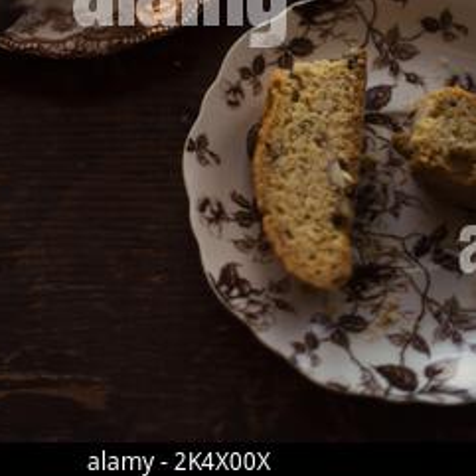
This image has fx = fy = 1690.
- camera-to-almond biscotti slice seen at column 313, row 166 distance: 0.632 m
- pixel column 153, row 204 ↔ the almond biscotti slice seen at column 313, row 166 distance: 0.065 m
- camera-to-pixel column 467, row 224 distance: 0.629 m
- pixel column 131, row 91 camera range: 0.668 m
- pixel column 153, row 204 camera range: 0.649 m
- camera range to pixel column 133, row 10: 0.671 m
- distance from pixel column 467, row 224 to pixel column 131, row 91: 0.140 m
